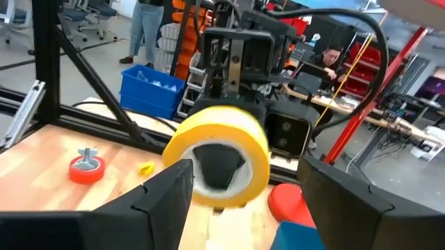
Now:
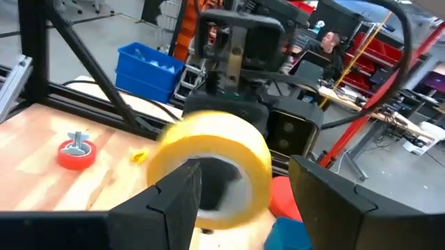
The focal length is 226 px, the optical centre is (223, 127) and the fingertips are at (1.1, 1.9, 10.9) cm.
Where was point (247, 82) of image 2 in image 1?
[247, 90]
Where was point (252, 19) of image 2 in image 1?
[246, 33]
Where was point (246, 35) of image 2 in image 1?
[243, 46]
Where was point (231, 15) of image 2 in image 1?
[229, 31]
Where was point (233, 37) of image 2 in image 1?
[232, 48]
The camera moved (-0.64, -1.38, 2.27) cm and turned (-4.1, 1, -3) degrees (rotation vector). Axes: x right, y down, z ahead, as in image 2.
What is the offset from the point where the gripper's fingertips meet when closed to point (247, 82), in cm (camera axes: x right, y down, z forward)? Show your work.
Match in image 1: (247, 90)
Lens distortion: small
Without the rotation = (247, 90) rotated by (4.1, -1, 3) degrees = (246, 74)
Disparity in y = 74 − 82 = -8 px, too small to triangulate
Estimated depth ≈ 16.7 cm
Right of the camera = (x − centre x) × depth ÷ focal length = (247 − 223) × 16.7 ÷ 226 = 1.8 cm
Down from the camera = (y − centre y) × depth ÷ focal length = (82 − 127) × 16.7 ÷ 226 = -3.3 cm
Offset = (right, down, depth) − fingertips = (1.8, -3.3, 16.7) − (1.1, 1.9, 10.9) = (0.7, -5.2, 5.8) cm
If I closed now, would that point be between the fingertips? no
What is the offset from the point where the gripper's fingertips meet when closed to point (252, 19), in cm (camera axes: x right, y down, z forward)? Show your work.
Match in image 1: (246, 33)
Lens distortion: small
Without the rotation = (246, 33) rotated by (4.1, -1, 3) degrees = (248, 15)
Disparity in x = 248 − 252 = -4 px, too small to triangulate
Estimated depth ≈ 14.2 cm
Right of the camera = (x − centre x) × depth ÷ focal length = (252 − 223) × 14.2 ÷ 226 = 1.8 cm
Down from the camera = (y − centre y) × depth ÷ focal length = (19 − 127) × 14.2 ÷ 226 = -6.8 cm
Offset = (right, down, depth) − fingertips = (1.8, -6.8, 14.2) − (1.1, 1.9, 10.9) = (0.7, -8.7, 3.3) cm
If I closed now, would that point be between the fingertips? no
